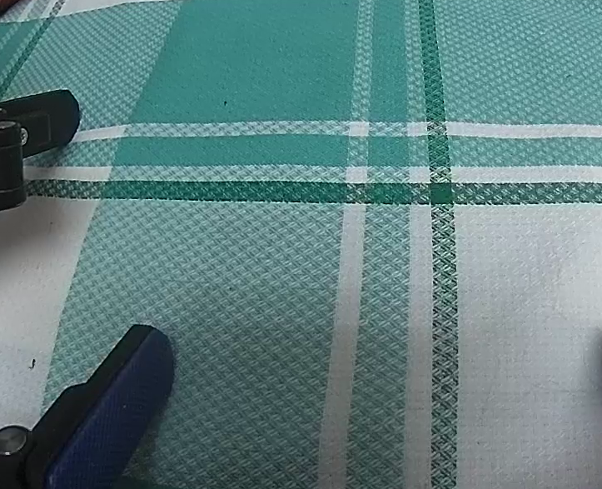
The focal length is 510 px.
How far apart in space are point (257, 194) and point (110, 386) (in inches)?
2.67

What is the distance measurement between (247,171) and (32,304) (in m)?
0.074

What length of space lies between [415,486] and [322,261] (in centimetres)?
5.7

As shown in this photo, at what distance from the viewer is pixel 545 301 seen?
0.110 meters

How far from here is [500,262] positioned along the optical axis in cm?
11.7

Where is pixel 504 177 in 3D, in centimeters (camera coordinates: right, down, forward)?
(5.4, -1.7, 12.8)

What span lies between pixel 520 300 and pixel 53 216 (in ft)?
0.441

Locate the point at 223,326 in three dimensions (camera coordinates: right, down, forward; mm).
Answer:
(-19, 20, 121)

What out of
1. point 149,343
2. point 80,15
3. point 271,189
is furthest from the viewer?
point 80,15

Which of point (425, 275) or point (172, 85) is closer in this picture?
point (425, 275)

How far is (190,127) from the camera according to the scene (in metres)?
0.156

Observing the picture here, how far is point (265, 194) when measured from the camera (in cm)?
13.8

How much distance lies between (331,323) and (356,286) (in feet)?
0.035

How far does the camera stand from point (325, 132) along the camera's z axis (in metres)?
0.145

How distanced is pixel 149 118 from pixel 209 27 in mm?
48

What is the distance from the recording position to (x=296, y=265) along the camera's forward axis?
0.413ft

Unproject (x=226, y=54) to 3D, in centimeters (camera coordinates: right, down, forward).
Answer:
(-2.8, -6.6, 17.1)

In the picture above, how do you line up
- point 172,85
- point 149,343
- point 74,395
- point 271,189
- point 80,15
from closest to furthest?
point 74,395 < point 149,343 < point 271,189 < point 172,85 < point 80,15

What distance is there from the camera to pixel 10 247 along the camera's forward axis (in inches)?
5.64

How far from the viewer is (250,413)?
10.9cm

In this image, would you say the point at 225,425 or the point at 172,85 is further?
the point at 172,85

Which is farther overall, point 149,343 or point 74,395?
point 149,343

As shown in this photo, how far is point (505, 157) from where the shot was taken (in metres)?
0.132
